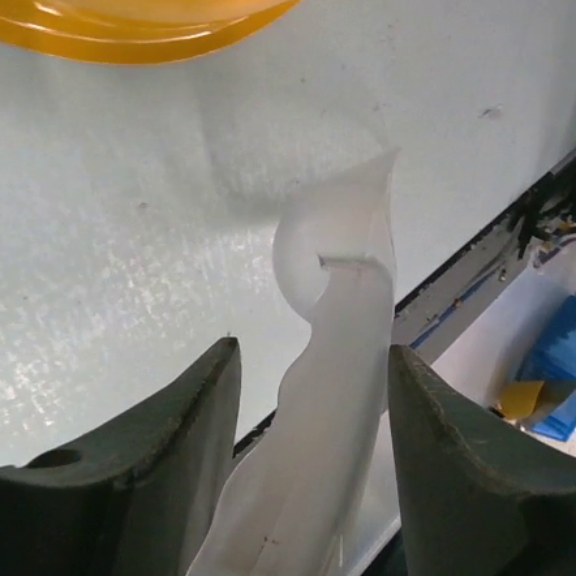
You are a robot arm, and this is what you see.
### How far in front of the end effector tip, along its axis, is the yellow feeder in cm?
The gripper's remaining advance to be level with the yellow feeder is 4.9 centimeters.

### Do I correct left or right to get aligned with the yellow feeder?
The yellow feeder lies to the gripper's left.

